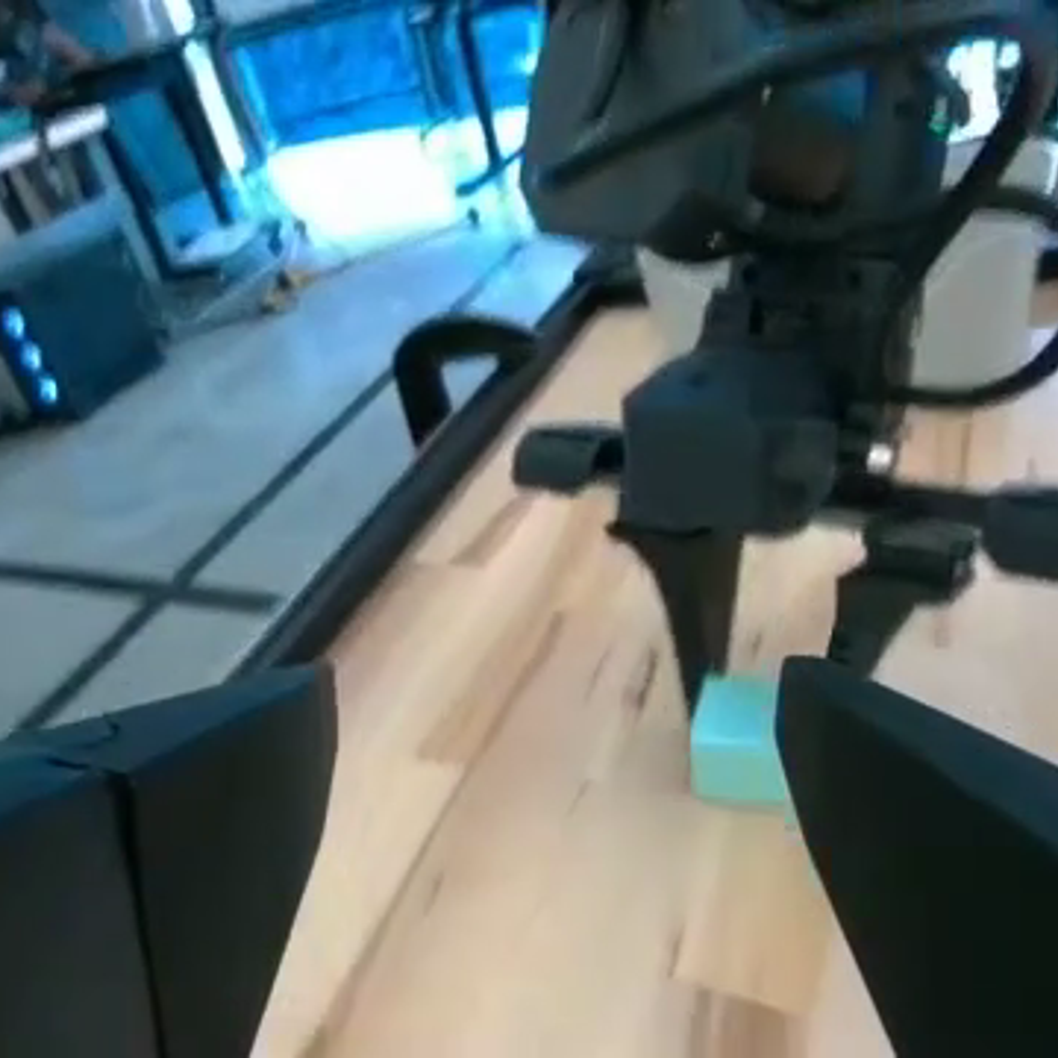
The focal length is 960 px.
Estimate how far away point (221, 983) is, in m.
0.073
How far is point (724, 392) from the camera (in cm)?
24.5
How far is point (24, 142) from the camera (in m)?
3.174
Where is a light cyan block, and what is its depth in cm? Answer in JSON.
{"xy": [739, 777], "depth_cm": 29.7}
